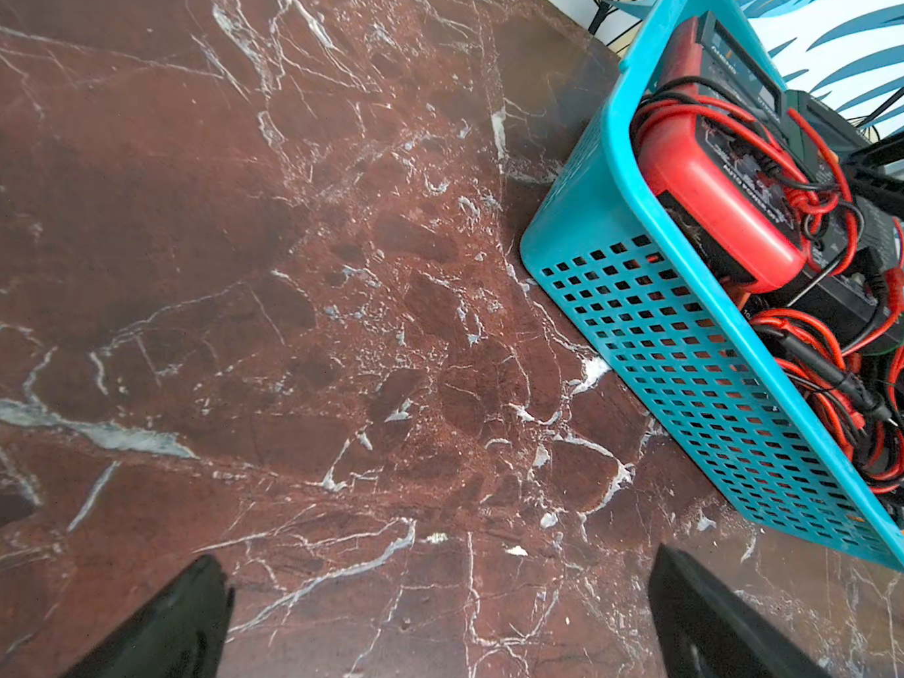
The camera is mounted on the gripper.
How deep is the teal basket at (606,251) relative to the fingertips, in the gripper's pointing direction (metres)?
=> 0.150
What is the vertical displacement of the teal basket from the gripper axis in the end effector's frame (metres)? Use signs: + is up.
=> 0.016
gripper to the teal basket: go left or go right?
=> right
